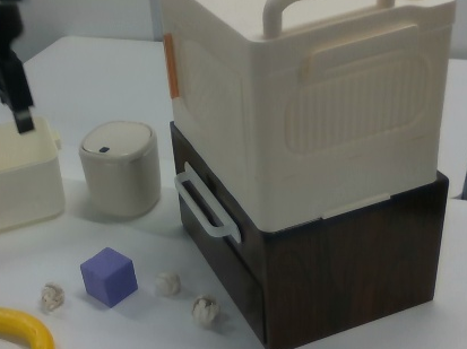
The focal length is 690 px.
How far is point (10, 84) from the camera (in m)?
0.794
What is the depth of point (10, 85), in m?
0.795
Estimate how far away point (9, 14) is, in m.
0.791
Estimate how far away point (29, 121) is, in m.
0.845
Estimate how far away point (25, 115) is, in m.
0.840
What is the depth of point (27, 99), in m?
0.810
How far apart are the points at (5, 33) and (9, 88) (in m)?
0.064
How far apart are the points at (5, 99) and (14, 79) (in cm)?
13.8
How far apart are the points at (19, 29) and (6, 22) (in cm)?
2.5
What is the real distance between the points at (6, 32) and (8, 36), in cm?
0.6
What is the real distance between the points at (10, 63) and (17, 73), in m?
0.014
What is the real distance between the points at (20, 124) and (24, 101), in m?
0.040
